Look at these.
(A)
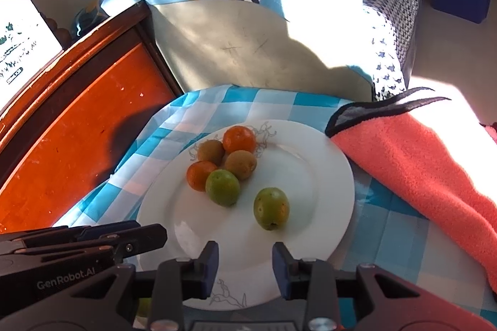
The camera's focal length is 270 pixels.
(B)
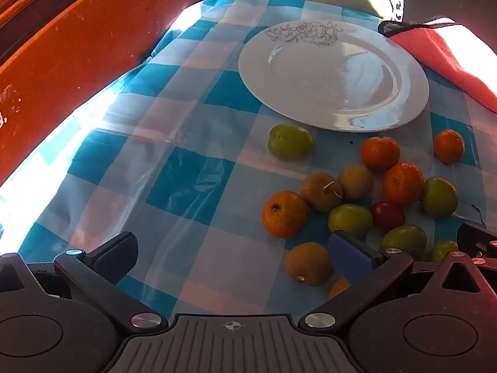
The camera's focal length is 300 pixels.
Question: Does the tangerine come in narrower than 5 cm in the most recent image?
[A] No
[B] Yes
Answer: B

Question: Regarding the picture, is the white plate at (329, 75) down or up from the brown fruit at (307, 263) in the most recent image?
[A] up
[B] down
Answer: A

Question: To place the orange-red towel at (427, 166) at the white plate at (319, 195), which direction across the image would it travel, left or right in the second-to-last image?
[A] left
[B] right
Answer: A

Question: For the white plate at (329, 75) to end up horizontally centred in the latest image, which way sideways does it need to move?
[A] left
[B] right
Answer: A

